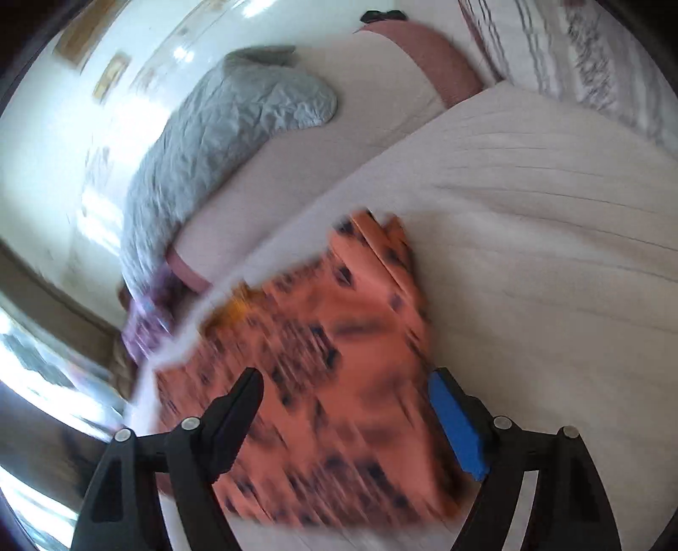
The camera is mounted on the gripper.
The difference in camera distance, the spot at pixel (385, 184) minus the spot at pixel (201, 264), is -213mm.
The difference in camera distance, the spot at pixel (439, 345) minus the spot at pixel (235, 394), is 67mm.
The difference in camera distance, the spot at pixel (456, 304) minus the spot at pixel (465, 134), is -86mm.
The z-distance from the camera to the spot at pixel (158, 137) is 418mm.
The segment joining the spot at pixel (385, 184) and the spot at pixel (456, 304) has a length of 202mm.
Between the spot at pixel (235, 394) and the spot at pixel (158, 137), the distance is 664mm.
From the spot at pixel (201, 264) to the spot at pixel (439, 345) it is 526mm.
